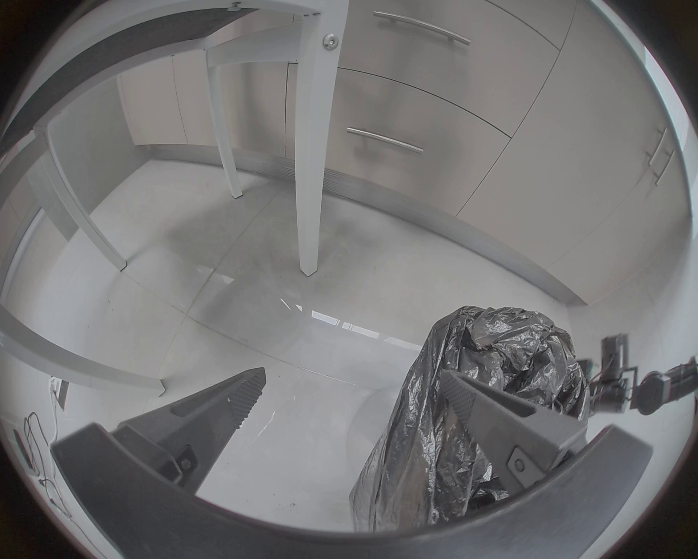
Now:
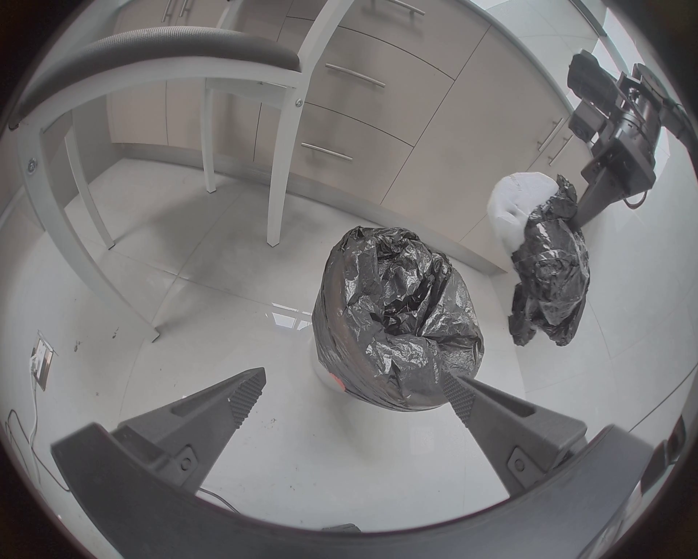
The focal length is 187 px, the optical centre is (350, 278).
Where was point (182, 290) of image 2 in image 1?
[190, 335]
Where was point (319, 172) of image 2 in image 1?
[374, 169]
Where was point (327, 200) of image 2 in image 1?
[383, 206]
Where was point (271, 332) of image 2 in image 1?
[297, 404]
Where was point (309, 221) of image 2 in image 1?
[359, 236]
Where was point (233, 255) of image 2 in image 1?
[255, 288]
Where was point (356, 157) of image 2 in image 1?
[426, 148]
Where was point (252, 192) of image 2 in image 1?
[286, 195]
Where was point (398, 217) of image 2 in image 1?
[474, 232]
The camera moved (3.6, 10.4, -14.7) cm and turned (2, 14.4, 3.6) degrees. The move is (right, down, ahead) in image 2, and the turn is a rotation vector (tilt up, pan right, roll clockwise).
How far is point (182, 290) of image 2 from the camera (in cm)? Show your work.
In image 1: (190, 335)
Lens distortion: too large to triangulate
Estimated depth ≈ 33.5 cm
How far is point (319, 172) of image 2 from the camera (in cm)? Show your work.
In image 1: (374, 169)
Lens distortion: too large to triangulate
Estimated depth ≈ 54.2 cm
